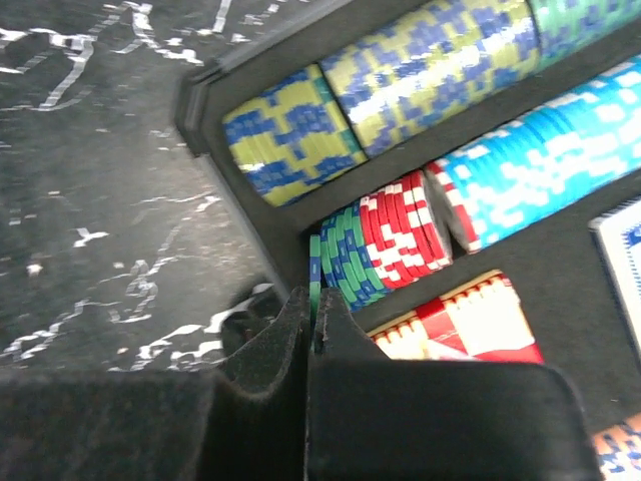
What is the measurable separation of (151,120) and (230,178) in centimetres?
7.1

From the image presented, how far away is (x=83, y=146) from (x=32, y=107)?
0.089 ft

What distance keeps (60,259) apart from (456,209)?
0.198 m

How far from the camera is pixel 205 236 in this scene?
8.85 inches

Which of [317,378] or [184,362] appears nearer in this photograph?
[317,378]

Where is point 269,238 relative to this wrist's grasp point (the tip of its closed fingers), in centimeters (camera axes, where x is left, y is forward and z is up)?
(1.8, 2.3, 2.0)

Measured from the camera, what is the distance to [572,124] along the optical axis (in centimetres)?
14.7

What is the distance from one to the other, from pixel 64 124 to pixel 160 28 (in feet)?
0.212

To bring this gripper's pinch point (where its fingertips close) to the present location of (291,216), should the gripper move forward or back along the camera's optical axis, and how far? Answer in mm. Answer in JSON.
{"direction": "forward", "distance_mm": 21}

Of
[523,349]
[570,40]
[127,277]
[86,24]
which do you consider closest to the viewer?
[570,40]

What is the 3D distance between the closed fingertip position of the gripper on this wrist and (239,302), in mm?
97

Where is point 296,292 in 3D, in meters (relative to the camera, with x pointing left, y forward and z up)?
(0.007, 0.136, -0.016)

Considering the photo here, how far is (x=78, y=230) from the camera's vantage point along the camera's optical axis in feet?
0.732

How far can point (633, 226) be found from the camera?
16.5 centimetres

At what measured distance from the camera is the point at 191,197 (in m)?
0.219

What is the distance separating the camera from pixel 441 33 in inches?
5.50

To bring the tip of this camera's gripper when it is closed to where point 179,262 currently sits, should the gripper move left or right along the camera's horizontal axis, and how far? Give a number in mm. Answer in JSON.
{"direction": "left", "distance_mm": 72}

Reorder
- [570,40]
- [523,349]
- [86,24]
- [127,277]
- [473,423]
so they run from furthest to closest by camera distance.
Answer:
[127,277], [86,24], [523,349], [570,40], [473,423]

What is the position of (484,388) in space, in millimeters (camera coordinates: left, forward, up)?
(-12, 32, -11)

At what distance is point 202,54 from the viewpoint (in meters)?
0.201

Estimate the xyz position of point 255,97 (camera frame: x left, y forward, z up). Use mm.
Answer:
(23, 157, 51)

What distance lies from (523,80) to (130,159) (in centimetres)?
17.7

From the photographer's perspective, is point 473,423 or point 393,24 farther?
point 393,24

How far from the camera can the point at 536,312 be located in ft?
0.593

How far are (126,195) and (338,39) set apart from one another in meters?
0.131

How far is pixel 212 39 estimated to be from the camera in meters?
0.199

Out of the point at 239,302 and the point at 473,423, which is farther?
the point at 239,302
